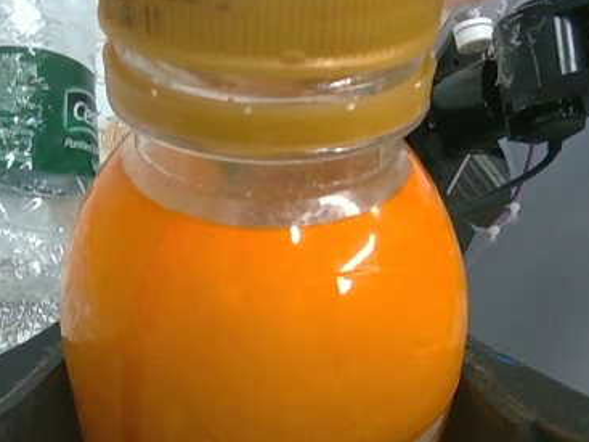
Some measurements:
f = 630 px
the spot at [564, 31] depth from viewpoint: 0.399 m
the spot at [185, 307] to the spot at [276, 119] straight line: 0.025 m
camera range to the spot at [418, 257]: 0.084 m
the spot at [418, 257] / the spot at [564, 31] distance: 0.371 m
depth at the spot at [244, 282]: 0.073 m
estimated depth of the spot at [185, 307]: 0.074 m
